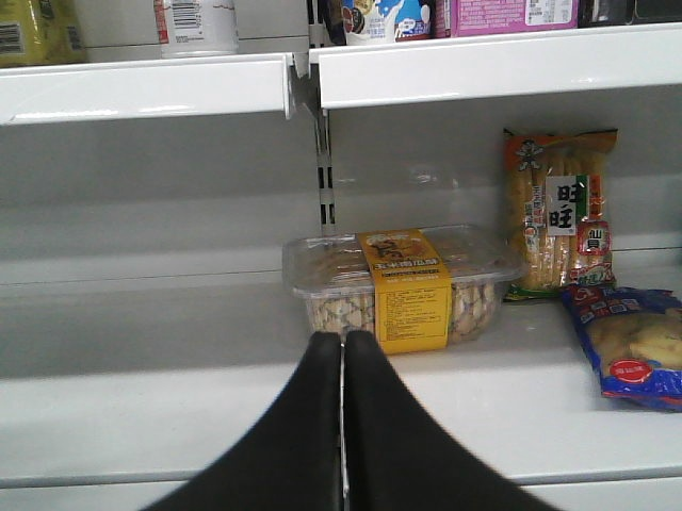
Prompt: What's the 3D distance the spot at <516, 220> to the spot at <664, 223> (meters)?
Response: About 0.233m.

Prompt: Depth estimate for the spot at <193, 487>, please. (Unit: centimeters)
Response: About 6.2cm.

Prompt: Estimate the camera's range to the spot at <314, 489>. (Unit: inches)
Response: About 2.4in.

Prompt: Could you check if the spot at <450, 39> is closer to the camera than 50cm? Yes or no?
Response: Yes.

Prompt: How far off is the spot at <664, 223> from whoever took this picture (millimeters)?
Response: About 713mm.

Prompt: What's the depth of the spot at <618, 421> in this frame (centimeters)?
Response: About 43.0cm.

